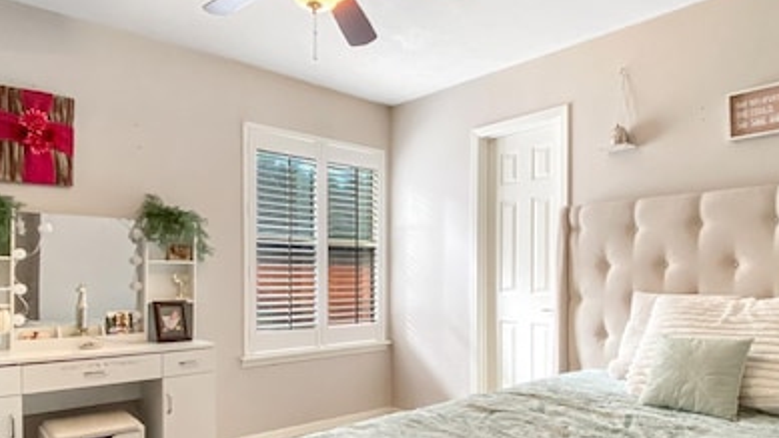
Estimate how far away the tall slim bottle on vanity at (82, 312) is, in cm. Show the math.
Edges: (82, 284), (80, 334)
Actual span ~ 27.0 cm
Span in the image = sqrt((82 - 80)**2 + (334 - 284)**2) = 50 px
Focal length ~ 560 px
Depth = focal length * actual span / span in the image = 560 * 27.0 / 50 = 302.4 cm
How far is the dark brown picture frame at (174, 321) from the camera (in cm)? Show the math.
Edges: (151, 320), (193, 320)
Actual span ~ 24.1 cm
Span in the image = 193 - 151 = 42 px
Depth = focal length * actual span / span in the image = 560 * 24.1 / 42 = 321.3 cm
